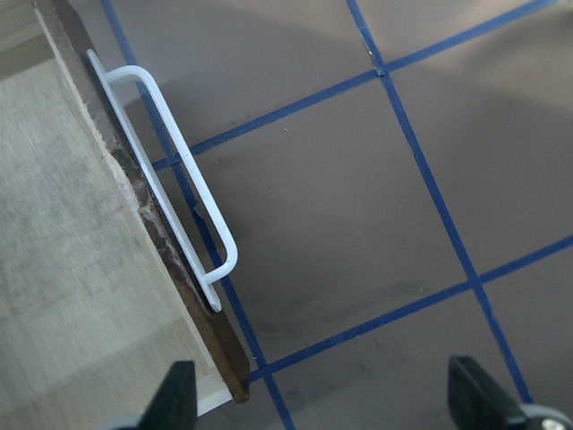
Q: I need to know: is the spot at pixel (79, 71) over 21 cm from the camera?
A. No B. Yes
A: B
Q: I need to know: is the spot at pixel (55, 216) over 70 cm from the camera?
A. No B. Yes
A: A
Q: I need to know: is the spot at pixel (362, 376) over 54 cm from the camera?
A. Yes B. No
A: B
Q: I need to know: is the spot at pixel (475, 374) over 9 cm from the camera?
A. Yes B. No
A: A
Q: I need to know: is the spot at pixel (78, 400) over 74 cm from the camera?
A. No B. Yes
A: A
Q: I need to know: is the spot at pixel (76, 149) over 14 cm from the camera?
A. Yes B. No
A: A
